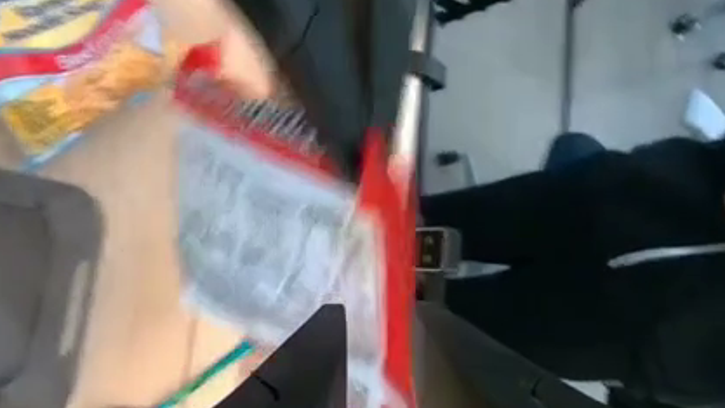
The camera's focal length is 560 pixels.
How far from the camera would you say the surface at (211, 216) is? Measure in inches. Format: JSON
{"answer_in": 6.3}

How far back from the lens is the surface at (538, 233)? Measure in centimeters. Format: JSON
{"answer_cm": 99.0}

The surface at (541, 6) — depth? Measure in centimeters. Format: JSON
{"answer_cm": 237.7}

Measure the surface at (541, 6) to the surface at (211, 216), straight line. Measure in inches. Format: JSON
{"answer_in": 97.8}

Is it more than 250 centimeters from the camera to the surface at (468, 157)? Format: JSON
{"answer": false}

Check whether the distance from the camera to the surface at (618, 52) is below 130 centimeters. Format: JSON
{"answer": false}

